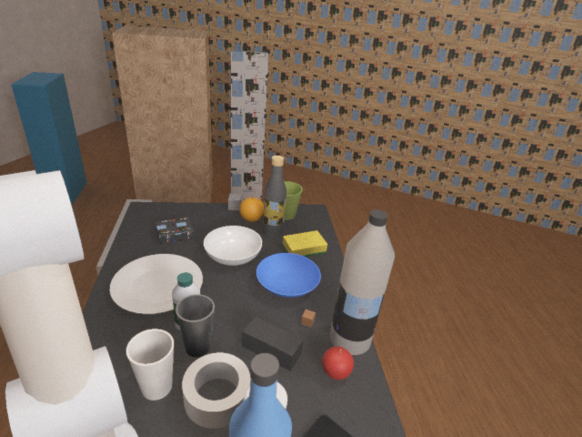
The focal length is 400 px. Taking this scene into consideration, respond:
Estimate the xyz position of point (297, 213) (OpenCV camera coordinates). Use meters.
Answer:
(0.021, -0.016, 1.267)

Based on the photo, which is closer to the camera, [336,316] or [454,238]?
[336,316]

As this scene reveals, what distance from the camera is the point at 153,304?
888mm

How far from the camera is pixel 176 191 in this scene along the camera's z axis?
8.774ft

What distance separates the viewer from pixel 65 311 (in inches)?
17.77

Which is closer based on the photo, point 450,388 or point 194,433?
point 194,433

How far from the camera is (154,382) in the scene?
674mm

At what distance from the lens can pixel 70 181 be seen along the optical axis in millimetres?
2558

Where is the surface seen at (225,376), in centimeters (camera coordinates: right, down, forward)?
(-12.2, 29.2, 74.9)

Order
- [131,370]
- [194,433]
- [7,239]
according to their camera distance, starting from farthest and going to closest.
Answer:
1. [131,370]
2. [194,433]
3. [7,239]

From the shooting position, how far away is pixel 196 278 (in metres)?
0.96

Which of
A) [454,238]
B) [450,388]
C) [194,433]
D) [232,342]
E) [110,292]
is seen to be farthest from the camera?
[454,238]

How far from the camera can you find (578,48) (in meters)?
2.30

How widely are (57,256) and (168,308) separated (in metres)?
0.47

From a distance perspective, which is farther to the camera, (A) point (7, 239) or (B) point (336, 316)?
(B) point (336, 316)

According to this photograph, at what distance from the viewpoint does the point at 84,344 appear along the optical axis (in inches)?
18.99

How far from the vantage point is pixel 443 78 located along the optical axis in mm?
2635

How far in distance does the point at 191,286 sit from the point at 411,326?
1438mm

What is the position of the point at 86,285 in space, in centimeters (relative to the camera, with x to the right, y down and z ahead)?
(-101.1, 33.1, 200.5)

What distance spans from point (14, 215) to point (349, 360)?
0.59 meters

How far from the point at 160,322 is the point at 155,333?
0.16 metres

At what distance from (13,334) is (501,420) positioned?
172.3cm

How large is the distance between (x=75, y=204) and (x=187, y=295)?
2.18m
